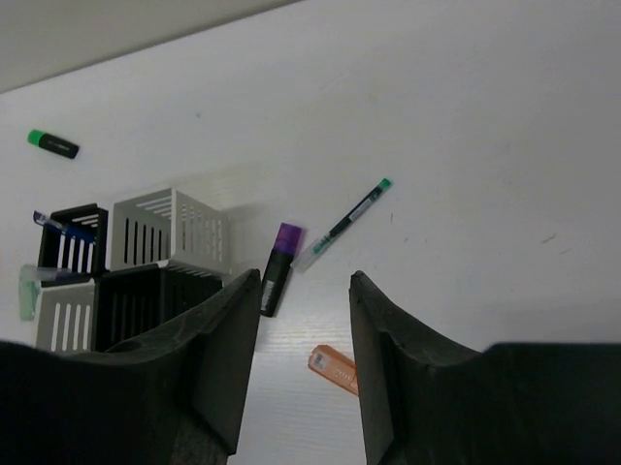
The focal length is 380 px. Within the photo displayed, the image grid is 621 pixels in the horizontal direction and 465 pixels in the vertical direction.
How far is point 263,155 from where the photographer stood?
0.481 metres

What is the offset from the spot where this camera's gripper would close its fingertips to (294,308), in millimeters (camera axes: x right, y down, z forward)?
(-21, 67, 269)

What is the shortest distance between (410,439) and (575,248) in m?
0.359

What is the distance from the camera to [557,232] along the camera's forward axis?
0.353m

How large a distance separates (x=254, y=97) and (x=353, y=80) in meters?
0.135

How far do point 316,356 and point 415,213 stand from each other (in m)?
0.180

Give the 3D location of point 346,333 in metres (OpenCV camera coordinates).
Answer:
(0.029, 0.107, 0.393)

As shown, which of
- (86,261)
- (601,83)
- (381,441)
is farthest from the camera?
(86,261)

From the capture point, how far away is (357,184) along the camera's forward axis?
16.92 inches

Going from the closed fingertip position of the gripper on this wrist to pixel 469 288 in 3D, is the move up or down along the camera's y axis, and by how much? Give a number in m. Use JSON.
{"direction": "down", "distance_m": 0.037}

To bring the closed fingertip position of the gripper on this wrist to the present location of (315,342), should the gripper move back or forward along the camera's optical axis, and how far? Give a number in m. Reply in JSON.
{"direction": "forward", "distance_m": 0.252}

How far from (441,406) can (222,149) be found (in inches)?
19.50

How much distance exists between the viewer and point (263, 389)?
1.335ft

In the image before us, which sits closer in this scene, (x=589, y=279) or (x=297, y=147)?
(x=589, y=279)

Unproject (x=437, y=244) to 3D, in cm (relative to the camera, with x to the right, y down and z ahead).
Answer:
(12.0, 1.5, 38.6)

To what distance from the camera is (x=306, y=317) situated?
412 millimetres

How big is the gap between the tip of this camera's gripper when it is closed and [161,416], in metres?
0.093

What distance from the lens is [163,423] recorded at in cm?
6.1

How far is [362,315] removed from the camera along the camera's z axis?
10.4 cm

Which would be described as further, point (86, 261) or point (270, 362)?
point (86, 261)

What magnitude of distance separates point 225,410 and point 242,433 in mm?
359

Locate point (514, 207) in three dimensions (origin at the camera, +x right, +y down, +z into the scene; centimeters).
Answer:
(19.1, -2.2, 37.0)

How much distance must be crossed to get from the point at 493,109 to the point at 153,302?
1.422 feet

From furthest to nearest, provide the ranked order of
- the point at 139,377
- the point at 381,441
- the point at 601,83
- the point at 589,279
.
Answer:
1. the point at 601,83
2. the point at 589,279
3. the point at 381,441
4. the point at 139,377

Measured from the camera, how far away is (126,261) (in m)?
0.406

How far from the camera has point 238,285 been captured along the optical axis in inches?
4.91

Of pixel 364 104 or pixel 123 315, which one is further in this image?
pixel 364 104
